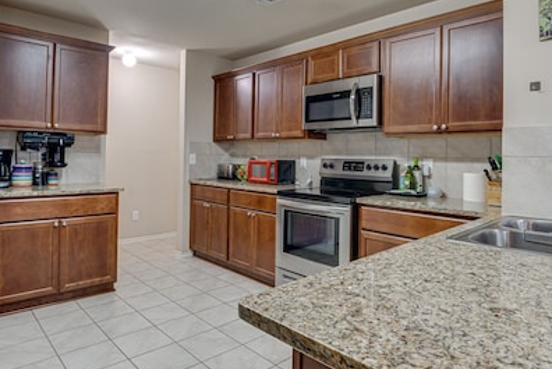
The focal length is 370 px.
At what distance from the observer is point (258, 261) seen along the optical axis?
3.54m

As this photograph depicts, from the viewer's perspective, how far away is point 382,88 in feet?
9.49

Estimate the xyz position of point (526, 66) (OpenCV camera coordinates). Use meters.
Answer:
(1.31, -0.63, 1.91)

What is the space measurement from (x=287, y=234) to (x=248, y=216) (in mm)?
546

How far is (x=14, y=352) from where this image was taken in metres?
2.26

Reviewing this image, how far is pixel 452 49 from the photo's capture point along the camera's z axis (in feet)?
8.09

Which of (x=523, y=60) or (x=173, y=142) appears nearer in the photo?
(x=523, y=60)

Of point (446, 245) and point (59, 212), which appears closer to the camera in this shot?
point (446, 245)

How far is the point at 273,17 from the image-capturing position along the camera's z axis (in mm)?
3203

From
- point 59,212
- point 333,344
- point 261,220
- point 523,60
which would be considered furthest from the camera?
point 261,220

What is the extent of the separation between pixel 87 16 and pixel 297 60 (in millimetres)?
1947

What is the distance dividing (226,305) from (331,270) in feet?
7.17

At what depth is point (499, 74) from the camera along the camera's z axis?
228 centimetres

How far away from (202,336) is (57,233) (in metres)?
1.43

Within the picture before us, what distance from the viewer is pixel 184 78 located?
4253mm

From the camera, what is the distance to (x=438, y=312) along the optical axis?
762 millimetres

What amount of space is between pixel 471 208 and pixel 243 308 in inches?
80.7

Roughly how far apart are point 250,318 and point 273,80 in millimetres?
3270

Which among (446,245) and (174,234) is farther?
(174,234)

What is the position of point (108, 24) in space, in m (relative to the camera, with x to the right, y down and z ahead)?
(-1.59, -1.53, 3.37)

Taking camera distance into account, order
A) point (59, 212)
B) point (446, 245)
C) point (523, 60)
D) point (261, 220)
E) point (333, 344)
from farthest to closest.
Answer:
point (261, 220) → point (59, 212) → point (523, 60) → point (446, 245) → point (333, 344)

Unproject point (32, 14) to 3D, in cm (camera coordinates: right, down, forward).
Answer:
(-214, -150, 312)

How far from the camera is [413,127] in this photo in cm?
271
